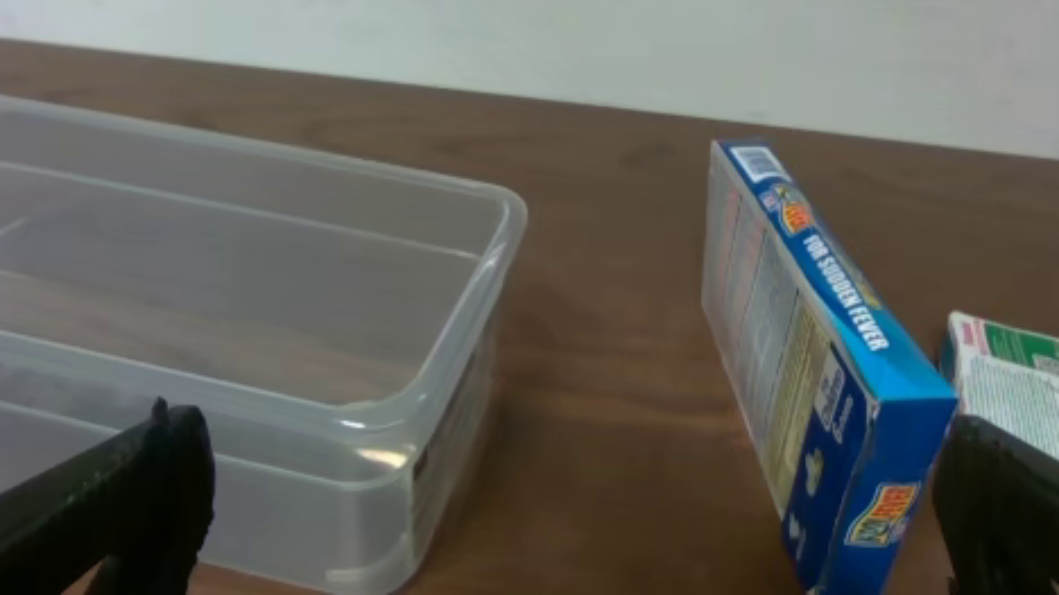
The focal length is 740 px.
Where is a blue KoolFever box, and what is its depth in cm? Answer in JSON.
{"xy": [847, 401], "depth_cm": 22.3}
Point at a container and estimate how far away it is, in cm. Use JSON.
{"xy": [114, 261], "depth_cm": 35.3}
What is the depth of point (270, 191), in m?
0.318
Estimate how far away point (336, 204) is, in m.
0.317
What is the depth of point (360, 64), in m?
0.607
